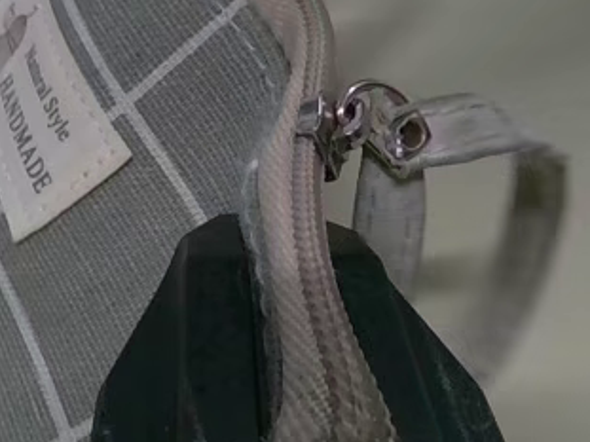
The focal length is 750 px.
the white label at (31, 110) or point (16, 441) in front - point (16, 441)
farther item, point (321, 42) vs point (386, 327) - point (321, 42)
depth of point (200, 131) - 11 centimeters
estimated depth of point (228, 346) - 7 centimeters
